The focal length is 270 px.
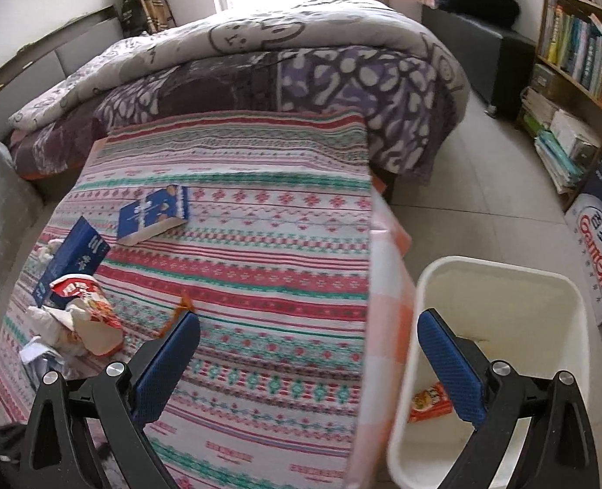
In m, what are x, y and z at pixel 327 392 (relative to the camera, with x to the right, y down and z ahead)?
(0.019, 0.114, 0.184)

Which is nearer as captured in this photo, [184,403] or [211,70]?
[184,403]

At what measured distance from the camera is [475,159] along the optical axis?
0.693m

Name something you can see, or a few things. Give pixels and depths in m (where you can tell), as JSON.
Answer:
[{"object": "red snack packet", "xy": [430, 400]}, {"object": "blue booklet", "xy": [153, 213], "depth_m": 0.291}, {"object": "patterned quilt", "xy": [267, 54], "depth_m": 0.399}, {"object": "bookshelf", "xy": [585, 54]}, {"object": "white bin", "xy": [563, 302]}, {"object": "blue box", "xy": [75, 259]}]

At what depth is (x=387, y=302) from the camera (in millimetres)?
223

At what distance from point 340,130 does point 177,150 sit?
0.872ft

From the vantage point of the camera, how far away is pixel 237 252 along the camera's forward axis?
0.881ft

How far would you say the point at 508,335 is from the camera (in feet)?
0.861

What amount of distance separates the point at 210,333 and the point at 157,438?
4.70 inches

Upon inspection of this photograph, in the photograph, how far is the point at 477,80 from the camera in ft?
2.783

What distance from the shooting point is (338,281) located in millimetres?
236

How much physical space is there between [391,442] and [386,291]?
131 mm

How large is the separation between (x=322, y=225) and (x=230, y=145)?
0.210m

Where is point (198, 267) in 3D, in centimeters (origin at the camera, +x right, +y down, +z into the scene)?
(-10.6, 2.4, 26.5)

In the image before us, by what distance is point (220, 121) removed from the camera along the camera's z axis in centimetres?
42.7

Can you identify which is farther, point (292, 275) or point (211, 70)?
point (211, 70)

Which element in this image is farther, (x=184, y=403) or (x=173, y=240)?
(x=173, y=240)

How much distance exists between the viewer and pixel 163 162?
376mm
